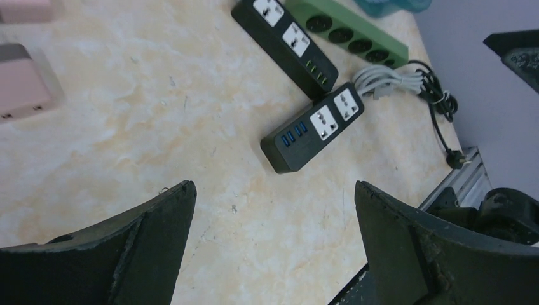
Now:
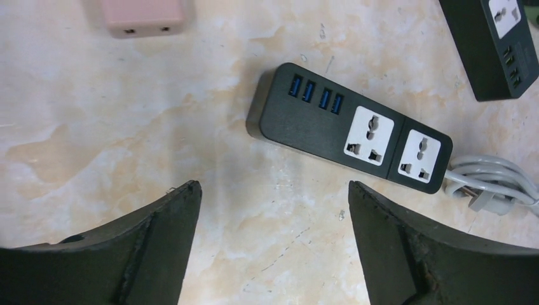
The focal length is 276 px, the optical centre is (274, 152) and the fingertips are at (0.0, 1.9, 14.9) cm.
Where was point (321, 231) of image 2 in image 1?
[221, 226]
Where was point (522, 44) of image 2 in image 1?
[317, 56]
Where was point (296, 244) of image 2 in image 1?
[203, 242]
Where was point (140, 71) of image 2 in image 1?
[25, 144]
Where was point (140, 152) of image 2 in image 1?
[40, 206]
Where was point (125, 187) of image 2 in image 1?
[32, 238]
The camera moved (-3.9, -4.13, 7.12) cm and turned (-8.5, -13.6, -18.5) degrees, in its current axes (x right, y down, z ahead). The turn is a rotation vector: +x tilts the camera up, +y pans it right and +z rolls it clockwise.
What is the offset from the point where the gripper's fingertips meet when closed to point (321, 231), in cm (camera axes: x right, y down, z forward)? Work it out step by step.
Match in image 1: (221, 226)
Lens distortion: small
Without the rotation = (221, 226) rotated by (8.5, 13.6, 18.5) degrees = (273, 174)
Disparity in y = 174 − 231 = -57 px
Pixels from centre = 174 − 152 = 22 px
Depth = (focal length × move down − pixels from centre × move ahead) / disparity = (276 × (-4.13) − 22 × 7.12) / (-57) = (-1139.88 − 156.64) / (-57) = -1296.52 / (-57) = 22.7 cm
Right of the camera = (x − centre x) × depth / focal length = (321 − 274) × 22.7 / 276 = 3.9 cm
Down from the camera = (y − centre y) × depth / focal length = (231 − 152) × 22.7 / 276 = 6.5 cm
Offset = (right, down, depth) − fingertips = (3.9, 6.5, 22.7) − (0.0, 1.9, 14.9) = (3.9, 4.6, 7.8) cm
Between the fingers? no
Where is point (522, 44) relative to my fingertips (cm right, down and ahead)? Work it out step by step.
Match in image 1: (317, 56)
Lens distortion: small
Without the rotation = (317, 56) rotated by (8.5, 13.6, 18.5) degrees = (433, 31)
Disparity in x = 433 − 522 = -89 px
Pixels from centre = 433 − 274 = 159 px
Depth = (focal length × move right − pixels from centre × move ahead) / disparity = (276 × (-3.9) − 159 × 7.12) / (-89) = (-1076.4 − 1132.08) / (-89) = -2208.48 / (-89) = 24.8 cm
Right of the camera ≈ 22.7 cm
Down from the camera ≈ -9.9 cm
Offset = (right, down, depth) − fingertips = (22.7, -9.9, 24.8) − (0.0, 1.9, 14.9) = (22.7, -11.8, 9.9) cm
Between the fingers? no
